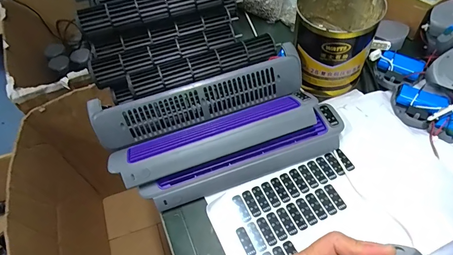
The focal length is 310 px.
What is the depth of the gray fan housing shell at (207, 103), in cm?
43.9
